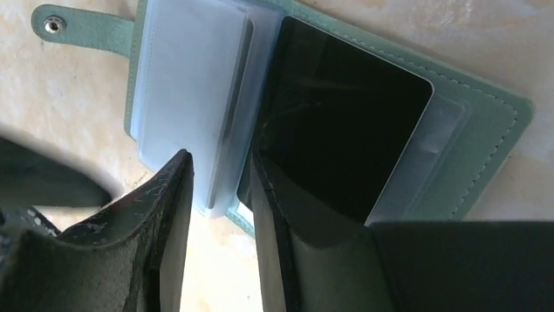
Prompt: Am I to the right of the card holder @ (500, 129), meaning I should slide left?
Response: No

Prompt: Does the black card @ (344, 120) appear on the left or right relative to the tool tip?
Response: right

